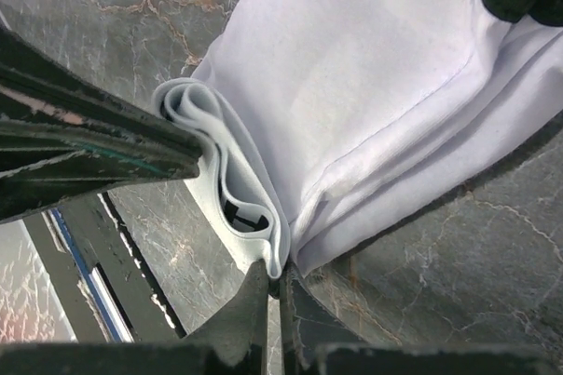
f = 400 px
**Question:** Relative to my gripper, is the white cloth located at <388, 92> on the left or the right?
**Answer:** Right

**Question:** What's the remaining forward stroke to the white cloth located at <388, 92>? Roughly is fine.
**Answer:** Roughly 2 centimetres

